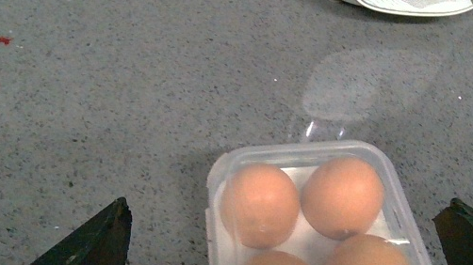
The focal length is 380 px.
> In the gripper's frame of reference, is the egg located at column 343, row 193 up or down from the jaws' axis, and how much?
5.3 centimetres down.
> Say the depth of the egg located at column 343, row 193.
19.2 centimetres.
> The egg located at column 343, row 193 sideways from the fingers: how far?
3.9 centimetres right.
